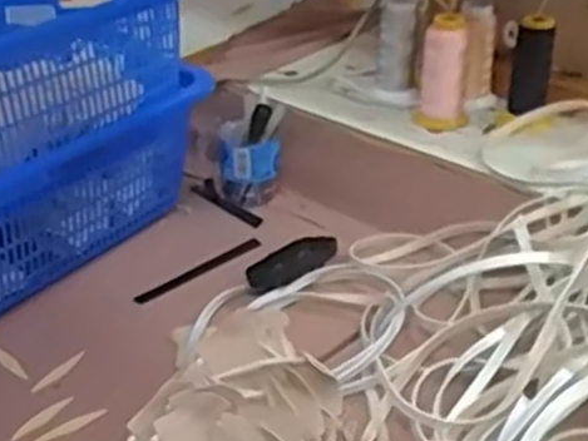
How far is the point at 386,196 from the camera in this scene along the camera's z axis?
1.012 metres

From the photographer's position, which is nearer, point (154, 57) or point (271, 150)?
point (154, 57)

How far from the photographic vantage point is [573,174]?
0.890 metres

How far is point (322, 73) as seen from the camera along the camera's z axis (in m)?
1.153

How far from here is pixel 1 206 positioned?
2.711 feet

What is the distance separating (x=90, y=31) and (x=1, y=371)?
338 millimetres

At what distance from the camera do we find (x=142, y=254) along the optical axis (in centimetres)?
97.3

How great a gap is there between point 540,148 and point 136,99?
1.364 ft

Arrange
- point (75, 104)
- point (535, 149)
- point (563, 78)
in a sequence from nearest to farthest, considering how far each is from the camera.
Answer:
point (75, 104) < point (535, 149) < point (563, 78)

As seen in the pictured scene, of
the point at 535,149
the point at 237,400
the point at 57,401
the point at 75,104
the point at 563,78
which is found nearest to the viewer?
the point at 237,400

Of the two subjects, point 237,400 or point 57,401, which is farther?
point 57,401

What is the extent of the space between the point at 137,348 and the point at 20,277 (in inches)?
6.02

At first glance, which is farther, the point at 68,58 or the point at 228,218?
the point at 228,218

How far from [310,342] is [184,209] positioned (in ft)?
0.937

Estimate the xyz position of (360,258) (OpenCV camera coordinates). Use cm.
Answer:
(6.8, 4.0, 95.7)

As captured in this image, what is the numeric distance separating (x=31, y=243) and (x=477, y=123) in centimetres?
51.3

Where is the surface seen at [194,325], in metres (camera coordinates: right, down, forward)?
(-0.093, 0.099, 0.841)

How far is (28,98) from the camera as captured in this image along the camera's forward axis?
0.817 m

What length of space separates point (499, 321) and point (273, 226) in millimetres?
308

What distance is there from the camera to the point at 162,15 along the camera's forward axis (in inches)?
37.00

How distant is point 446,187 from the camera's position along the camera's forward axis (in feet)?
3.178

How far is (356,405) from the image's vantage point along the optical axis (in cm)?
76.8

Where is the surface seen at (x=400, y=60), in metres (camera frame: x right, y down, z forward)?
(0.122, -0.187, 1.089)
